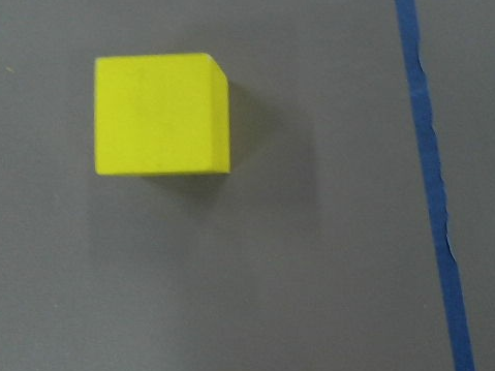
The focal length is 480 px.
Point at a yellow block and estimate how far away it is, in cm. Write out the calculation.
Location: (160, 103)
Edges: (160, 55), (162, 173)
Span in pixels = √((162 − 160)² + (173 − 55)²) = 118 px
Real span ≈ 4.8 cm
Distance from the camera = focal length × real span ÷ span in pixels = 480 × 4.8 ÷ 118 = 19.5 cm
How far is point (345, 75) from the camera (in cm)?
24.9
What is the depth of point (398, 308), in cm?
24.9
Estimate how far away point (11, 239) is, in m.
0.257
